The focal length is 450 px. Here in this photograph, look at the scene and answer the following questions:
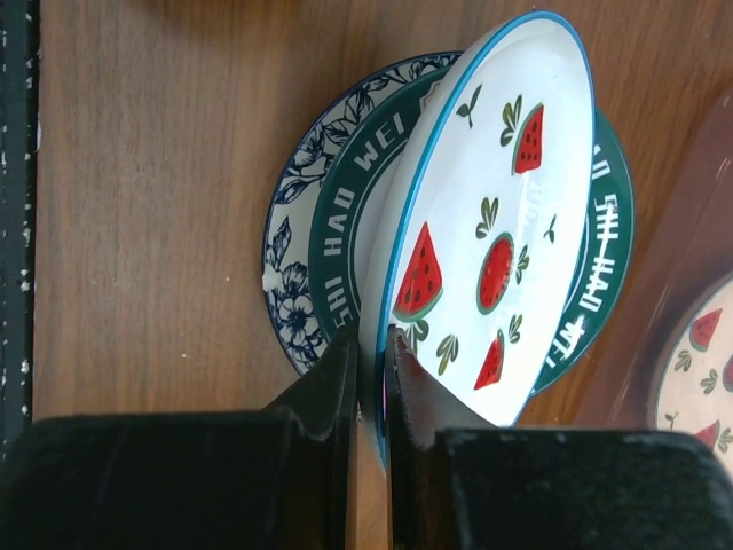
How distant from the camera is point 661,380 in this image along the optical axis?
34.3 cm

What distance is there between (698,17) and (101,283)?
390 millimetres

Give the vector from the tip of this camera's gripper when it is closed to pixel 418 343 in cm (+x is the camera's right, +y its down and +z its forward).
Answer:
(1.7, 0.5, 1.9)

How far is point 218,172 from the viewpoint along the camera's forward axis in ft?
0.74

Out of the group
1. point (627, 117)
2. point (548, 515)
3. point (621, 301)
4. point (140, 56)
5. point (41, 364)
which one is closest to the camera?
point (548, 515)

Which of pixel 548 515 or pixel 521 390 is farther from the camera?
pixel 521 390

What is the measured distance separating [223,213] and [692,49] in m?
0.32

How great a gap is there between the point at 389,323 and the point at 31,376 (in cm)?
19.8

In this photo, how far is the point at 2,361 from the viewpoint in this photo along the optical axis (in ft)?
0.71

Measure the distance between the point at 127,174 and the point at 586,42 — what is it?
10.59 inches

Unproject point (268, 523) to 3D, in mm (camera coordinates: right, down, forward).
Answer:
(-8, 18, 34)

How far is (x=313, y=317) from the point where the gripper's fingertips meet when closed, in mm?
87

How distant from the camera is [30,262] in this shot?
211 millimetres

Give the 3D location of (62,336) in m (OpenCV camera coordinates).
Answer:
(-0.157, 0.027, 0.224)

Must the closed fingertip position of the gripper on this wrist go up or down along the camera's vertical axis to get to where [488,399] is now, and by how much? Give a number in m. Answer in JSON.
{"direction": "down", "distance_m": 0.045}

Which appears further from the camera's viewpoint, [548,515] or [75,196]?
[75,196]

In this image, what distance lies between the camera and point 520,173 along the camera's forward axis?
20.9 centimetres

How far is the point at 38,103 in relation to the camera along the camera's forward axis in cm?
19.7

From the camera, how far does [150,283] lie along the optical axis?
9.06 inches

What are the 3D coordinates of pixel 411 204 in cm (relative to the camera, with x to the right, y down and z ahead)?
(1.0, -2.1, 12.4)

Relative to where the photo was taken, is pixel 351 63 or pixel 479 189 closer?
pixel 479 189

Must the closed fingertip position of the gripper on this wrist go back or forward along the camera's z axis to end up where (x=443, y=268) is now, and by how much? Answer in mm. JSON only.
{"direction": "forward", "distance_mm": 23}

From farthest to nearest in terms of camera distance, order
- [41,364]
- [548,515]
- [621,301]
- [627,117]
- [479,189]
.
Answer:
[621,301], [627,117], [41,364], [479,189], [548,515]

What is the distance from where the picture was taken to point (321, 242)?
219 mm

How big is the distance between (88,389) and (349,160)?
7.09 inches

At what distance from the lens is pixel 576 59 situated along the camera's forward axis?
19.1 centimetres

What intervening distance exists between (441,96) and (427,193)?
0.03 m
